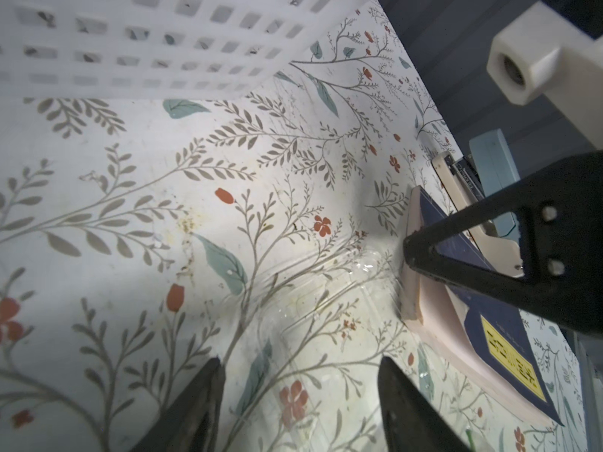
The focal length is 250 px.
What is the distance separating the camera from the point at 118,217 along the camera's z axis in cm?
9.7

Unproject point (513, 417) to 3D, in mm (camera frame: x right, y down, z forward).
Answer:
(186, 158, 225)

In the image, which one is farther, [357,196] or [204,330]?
[357,196]

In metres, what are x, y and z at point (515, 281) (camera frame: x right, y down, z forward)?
(0.090, 0.022, 0.108)

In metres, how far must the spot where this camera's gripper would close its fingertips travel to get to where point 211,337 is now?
0.037

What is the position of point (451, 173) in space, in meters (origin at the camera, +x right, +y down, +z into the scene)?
(0.172, -0.057, 0.293)

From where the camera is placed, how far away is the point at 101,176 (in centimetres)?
9.8

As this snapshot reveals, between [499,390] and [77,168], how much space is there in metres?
0.295

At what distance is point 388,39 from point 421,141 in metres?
0.159

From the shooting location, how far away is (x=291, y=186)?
0.156m

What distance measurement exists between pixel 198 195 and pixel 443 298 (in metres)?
0.173

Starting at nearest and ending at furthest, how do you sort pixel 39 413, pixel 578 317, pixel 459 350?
pixel 39 413 → pixel 578 317 → pixel 459 350

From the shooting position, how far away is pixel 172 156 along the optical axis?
0.117 metres

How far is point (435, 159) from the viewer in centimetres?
30.0

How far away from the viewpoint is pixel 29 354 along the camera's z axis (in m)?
0.073

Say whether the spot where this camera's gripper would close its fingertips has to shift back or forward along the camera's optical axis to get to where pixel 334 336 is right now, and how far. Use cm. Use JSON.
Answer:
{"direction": "forward", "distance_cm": 4.4}

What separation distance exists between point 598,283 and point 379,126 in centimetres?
20.0

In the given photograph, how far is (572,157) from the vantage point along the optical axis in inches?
3.65

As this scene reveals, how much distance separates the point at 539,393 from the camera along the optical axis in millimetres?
221

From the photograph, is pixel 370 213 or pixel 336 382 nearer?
pixel 336 382

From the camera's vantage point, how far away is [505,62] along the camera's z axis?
125 mm

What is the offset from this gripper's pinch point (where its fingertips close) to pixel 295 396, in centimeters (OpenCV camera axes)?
(-0.2, 2.2, 2.1)

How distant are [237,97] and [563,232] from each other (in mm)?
156

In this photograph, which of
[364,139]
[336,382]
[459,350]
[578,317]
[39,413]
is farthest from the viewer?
[364,139]

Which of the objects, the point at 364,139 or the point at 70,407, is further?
the point at 364,139

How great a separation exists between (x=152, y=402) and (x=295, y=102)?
17.8 cm

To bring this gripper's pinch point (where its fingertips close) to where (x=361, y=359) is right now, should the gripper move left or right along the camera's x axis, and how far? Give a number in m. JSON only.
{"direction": "right", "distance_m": 0.035}
